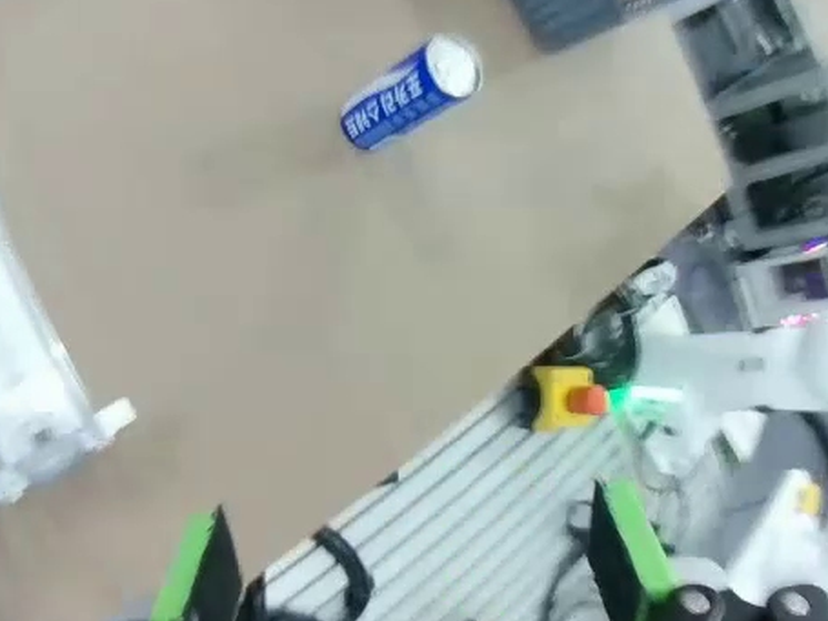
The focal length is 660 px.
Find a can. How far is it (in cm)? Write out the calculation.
Pixel: (414, 91)
Edges: (391, 65), (427, 118)
Apparent span = sqrt((427 - 391)**2 + (118 - 65)**2) = 64 px
Actual span ~ 4.9 cm
Depth = focal length * actual span / apparent span = 660 * 4.9 / 64 = 50.5 cm
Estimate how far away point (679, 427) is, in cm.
88.2
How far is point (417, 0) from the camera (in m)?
0.615
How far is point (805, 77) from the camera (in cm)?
193.4
